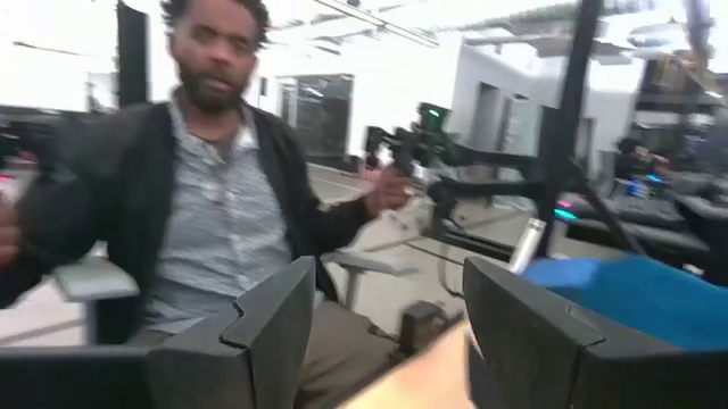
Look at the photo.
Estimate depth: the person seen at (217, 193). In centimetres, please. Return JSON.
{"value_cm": 69.9}

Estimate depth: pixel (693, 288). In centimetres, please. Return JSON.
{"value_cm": 22.2}

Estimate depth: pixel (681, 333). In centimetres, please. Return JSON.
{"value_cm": 20.7}

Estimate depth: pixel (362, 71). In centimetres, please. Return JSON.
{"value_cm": 497.3}

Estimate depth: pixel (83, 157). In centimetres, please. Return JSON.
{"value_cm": 59.3}

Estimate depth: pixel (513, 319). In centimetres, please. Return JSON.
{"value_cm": 7.9}

